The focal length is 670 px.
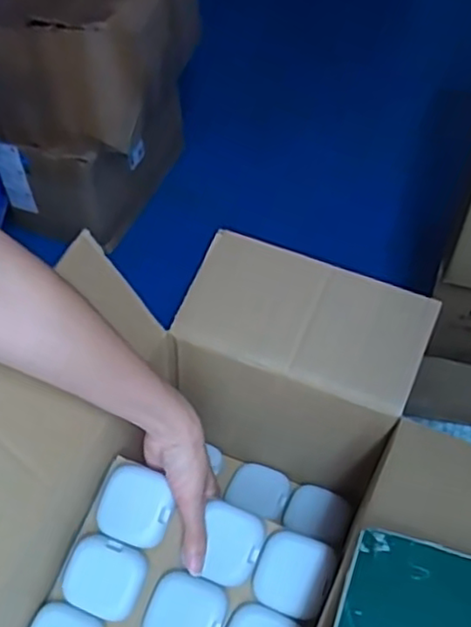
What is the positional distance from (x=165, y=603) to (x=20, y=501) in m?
0.15

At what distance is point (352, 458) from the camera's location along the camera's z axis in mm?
646

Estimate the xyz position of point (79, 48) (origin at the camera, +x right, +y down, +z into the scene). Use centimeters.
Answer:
(-30.4, -49.5, 141.7)

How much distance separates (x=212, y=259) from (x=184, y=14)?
1122mm

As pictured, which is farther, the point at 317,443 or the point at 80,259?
the point at 317,443

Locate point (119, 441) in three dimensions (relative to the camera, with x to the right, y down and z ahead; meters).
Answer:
(-0.107, 0.120, 0.597)

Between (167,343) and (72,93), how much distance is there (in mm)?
1000

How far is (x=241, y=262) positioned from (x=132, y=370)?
0.707 ft

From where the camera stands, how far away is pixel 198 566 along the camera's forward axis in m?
0.53

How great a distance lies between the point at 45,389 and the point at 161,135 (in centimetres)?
138.0

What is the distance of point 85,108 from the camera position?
149.2cm

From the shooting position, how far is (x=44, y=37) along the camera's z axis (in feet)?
4.73

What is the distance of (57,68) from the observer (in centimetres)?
146.8

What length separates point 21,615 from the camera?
515 millimetres

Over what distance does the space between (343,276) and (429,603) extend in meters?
0.32

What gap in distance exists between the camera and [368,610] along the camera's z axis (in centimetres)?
41.2

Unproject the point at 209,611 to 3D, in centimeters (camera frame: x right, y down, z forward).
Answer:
(-2.2, 25.1, 52.3)

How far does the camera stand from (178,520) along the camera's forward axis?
554mm

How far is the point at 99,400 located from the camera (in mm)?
496
